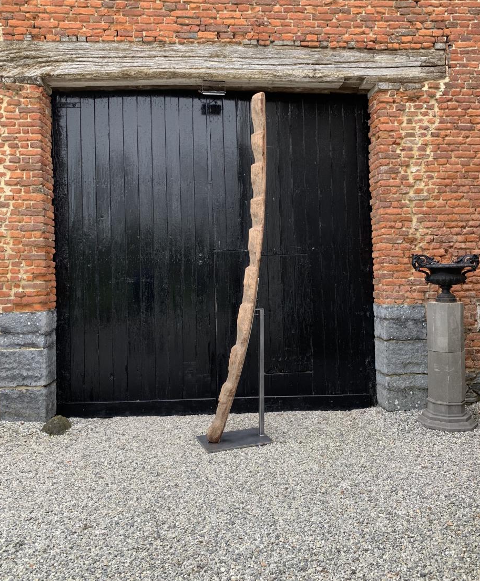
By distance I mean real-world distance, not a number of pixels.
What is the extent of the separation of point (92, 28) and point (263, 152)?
2.27 m

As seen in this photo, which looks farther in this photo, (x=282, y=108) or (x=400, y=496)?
(x=282, y=108)

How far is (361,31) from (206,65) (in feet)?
5.19

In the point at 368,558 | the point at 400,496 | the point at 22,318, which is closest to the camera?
the point at 368,558

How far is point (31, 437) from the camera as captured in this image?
3888mm

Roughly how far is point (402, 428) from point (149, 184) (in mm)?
3470

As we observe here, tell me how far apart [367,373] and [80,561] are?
342 centimetres

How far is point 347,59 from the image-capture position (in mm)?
4401

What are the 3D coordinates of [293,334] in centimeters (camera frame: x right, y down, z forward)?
(57, 47, 474)

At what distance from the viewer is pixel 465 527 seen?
7.82 feet

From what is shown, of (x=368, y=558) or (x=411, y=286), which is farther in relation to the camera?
(x=411, y=286)

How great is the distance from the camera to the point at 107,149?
182 inches

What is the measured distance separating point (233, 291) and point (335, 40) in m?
2.70

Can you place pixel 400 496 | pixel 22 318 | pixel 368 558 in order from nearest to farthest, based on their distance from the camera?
1. pixel 368 558
2. pixel 400 496
3. pixel 22 318

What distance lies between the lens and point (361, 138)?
15.7 feet

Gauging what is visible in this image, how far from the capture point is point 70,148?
4.61 meters

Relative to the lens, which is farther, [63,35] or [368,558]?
[63,35]

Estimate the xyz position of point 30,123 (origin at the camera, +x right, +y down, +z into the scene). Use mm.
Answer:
(-1997, -1595, 4242)

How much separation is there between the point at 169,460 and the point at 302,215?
9.20 feet

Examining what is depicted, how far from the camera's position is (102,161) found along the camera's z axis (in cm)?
463

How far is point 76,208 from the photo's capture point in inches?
181

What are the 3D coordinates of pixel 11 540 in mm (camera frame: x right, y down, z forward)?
(-1224, 1340, 2345)

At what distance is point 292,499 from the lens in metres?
2.74
